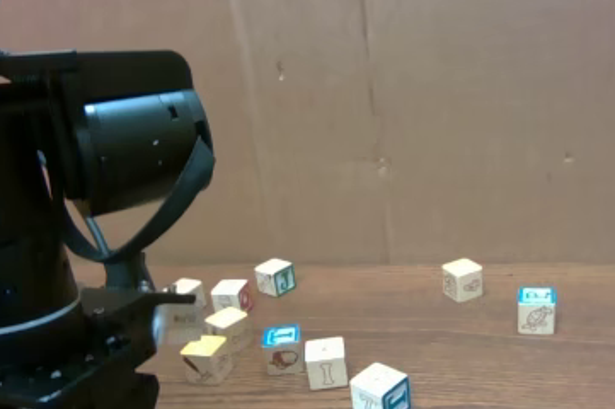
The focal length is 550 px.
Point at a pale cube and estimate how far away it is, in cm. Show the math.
Position in the image: (380, 382)
Edges: (351, 395), (409, 395)
Apparent span = 409 − 351 = 58 px
Actual span ≈ 4.1 cm
Distance from the camera = focal length × actual span / apparent span = 550 × 4.1 / 58 = 38.9 cm
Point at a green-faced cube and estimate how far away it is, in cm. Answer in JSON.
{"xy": [275, 275], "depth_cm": 59.5}
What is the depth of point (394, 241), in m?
0.643
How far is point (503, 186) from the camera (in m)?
0.579
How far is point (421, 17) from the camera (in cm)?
53.0
